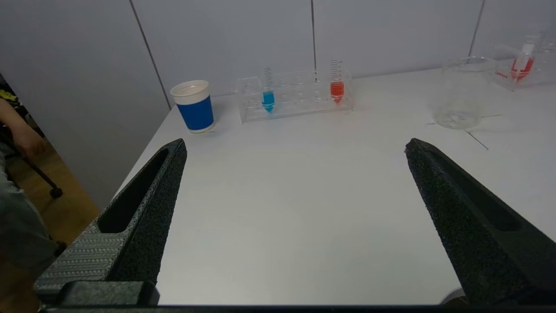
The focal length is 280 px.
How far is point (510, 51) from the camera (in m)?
0.587
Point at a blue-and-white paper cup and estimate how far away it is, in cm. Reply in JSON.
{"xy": [190, 92], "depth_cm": 60.7}
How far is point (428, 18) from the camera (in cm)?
66.6
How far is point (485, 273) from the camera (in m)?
0.073
